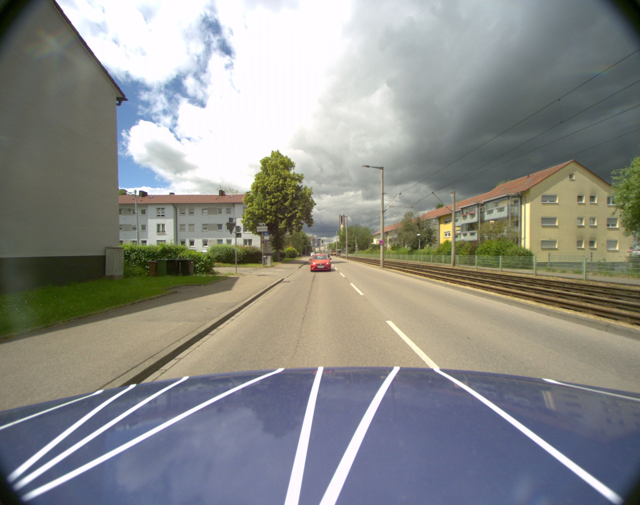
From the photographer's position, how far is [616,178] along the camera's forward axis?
43.2ft

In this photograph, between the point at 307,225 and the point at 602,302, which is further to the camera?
the point at 307,225

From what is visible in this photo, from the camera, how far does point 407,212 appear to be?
3782 cm

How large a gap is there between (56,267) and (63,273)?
32 cm

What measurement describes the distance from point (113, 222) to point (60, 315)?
7757mm

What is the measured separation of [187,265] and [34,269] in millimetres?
5110

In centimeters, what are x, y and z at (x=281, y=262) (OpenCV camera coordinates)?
(-560, 102, 3125)

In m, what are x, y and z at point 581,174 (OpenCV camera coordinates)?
(30.11, -9.33, 25.99)

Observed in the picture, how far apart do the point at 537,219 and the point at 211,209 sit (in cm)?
4415

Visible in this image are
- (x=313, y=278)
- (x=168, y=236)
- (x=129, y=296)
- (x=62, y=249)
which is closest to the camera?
(x=129, y=296)

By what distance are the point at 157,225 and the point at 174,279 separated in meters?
31.9

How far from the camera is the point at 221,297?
26.0 feet

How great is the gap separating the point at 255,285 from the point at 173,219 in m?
33.3

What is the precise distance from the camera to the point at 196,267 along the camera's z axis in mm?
14231

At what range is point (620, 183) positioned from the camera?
13.0 metres

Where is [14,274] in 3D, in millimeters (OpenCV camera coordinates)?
(-10164, 636, 7447)

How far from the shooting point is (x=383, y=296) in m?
8.22

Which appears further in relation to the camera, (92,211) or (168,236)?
(168,236)

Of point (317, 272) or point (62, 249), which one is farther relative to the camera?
point (317, 272)

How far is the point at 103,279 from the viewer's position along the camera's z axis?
10364 millimetres

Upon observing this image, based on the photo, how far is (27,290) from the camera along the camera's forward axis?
306 inches

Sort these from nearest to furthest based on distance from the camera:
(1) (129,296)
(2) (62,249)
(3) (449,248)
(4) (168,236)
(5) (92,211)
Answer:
(1) (129,296), (2) (62,249), (5) (92,211), (3) (449,248), (4) (168,236)

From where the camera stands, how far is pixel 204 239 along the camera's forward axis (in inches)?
1448
